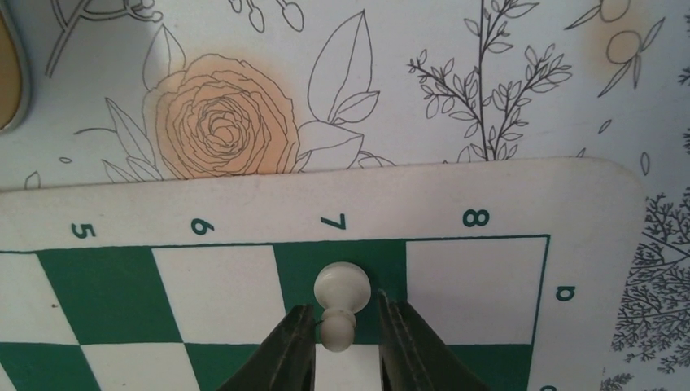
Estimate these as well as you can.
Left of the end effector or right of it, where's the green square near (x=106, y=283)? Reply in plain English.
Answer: My answer: left.
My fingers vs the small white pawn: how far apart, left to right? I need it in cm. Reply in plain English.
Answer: I'd say 0.3 cm to the left.
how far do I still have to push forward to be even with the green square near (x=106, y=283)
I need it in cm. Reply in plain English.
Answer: 1.3 cm ahead.
